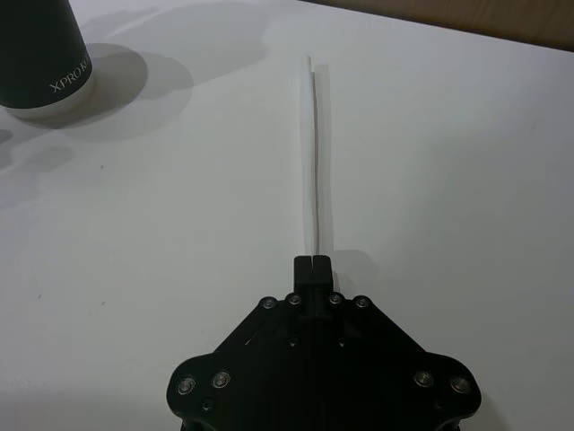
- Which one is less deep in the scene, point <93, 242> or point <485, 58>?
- Point <93, 242>
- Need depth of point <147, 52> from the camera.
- 27.1 centimeters
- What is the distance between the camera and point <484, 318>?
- 16.7 centimeters
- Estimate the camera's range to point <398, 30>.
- 29.1 centimeters
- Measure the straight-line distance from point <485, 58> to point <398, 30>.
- 7.2 centimeters
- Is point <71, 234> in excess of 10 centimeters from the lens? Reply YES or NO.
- YES
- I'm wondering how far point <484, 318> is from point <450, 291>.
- 1.9 centimeters
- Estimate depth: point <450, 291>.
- 17.4 centimeters
